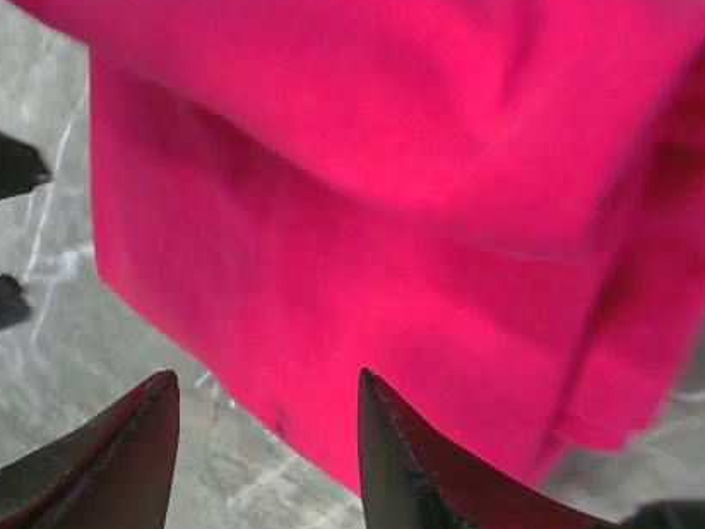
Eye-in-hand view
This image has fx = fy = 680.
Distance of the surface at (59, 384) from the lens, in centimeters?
The surface at (59, 384) has a depth from the camera of 38.3 centimeters.

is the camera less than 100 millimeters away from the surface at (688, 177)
No

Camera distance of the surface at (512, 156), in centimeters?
The camera sees the surface at (512, 156) at a depth of 12.4 centimeters.

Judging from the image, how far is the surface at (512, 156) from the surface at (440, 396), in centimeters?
The straight-line distance between the surface at (512, 156) and the surface at (440, 396) is 8.5 centimeters.

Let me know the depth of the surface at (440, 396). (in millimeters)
The distance from the camera to the surface at (440, 396) is 188 millimeters.

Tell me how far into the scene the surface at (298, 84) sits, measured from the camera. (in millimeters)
The surface at (298, 84) is at a depth of 151 millimeters.

